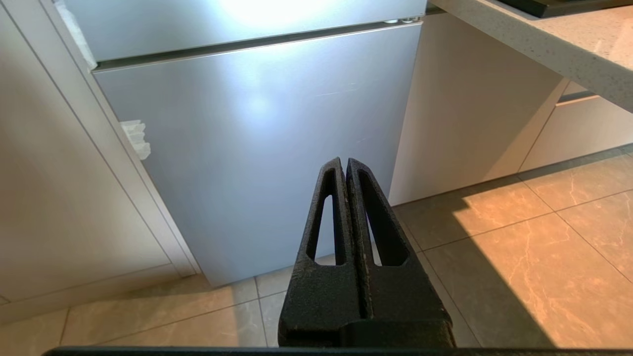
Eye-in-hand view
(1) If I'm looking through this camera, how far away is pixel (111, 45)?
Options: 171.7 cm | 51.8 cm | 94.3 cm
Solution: 51.8 cm
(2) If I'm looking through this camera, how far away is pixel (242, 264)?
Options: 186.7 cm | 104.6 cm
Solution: 104.6 cm
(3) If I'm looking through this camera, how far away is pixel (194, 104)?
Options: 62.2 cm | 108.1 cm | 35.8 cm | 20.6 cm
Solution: 62.2 cm
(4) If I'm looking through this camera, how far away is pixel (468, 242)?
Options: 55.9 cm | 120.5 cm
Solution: 120.5 cm
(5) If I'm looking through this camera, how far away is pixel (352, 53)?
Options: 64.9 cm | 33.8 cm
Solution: 64.9 cm
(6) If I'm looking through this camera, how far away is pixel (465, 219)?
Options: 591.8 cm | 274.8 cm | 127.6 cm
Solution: 127.6 cm
